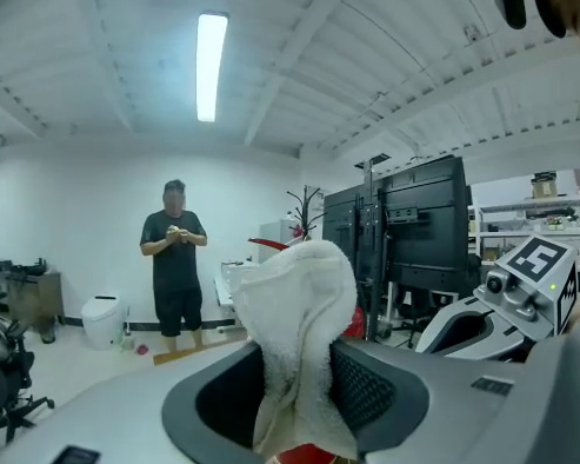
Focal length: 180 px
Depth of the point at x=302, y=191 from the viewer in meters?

That's 2.81 m.

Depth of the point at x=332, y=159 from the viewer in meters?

That's 3.05 m.

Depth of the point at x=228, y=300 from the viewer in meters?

That's 1.32 m.

